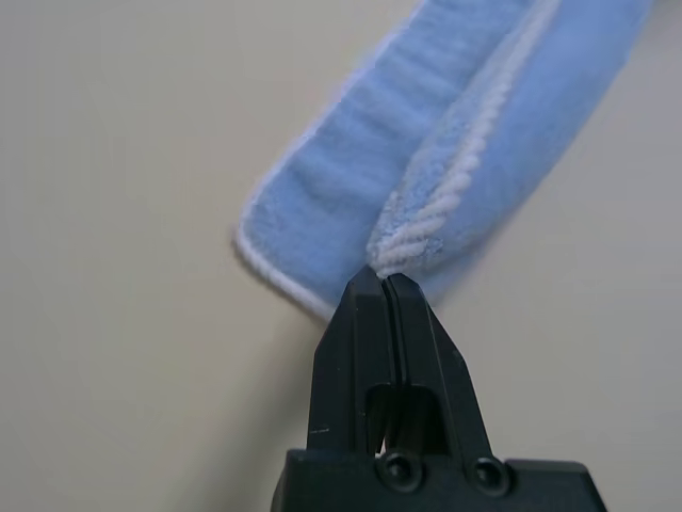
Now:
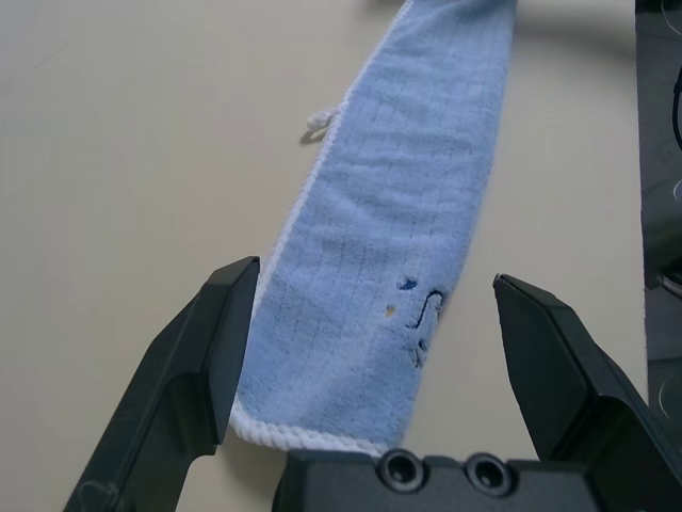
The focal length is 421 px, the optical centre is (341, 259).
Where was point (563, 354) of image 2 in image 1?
on the gripper
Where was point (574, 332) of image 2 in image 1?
on the gripper
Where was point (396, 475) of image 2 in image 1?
on the gripper
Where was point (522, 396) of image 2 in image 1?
on the gripper
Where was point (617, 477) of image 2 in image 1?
on the gripper
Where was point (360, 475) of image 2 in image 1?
on the gripper
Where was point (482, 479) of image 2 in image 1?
on the gripper
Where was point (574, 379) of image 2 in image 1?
on the gripper
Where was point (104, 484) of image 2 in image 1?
on the gripper
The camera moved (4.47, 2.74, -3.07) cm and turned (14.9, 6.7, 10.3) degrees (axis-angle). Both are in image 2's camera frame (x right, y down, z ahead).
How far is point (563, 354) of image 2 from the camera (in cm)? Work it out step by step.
Same point in image 1: it moves with the camera, so can't triangulate
Depth: about 8.7 cm
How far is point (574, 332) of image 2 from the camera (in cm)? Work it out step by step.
Same point in image 1: it moves with the camera, so can't triangulate
Depth: about 9.0 cm
